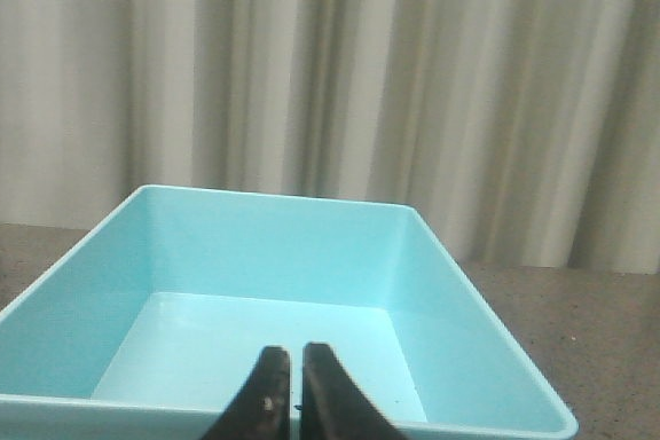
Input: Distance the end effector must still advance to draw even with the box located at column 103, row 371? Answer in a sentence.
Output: It's 24 cm.
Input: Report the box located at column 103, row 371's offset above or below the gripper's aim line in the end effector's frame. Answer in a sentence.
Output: It's 14 cm down in the gripper's frame.
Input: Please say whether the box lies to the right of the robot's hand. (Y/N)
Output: N
